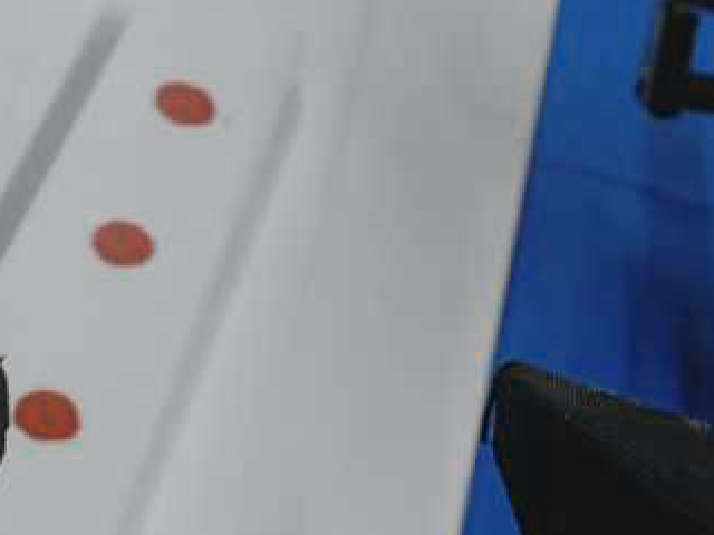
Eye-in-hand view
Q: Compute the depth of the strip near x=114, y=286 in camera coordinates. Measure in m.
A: Somewhere near 0.379 m.
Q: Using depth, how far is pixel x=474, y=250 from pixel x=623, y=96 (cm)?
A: Close to 10.9 cm.
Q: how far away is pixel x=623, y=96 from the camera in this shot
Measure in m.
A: Its depth is about 0.517 m.
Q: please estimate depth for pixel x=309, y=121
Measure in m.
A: I'd say 0.461 m.
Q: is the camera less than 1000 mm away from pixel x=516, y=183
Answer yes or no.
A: yes
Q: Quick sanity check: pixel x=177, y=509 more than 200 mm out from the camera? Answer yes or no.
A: yes
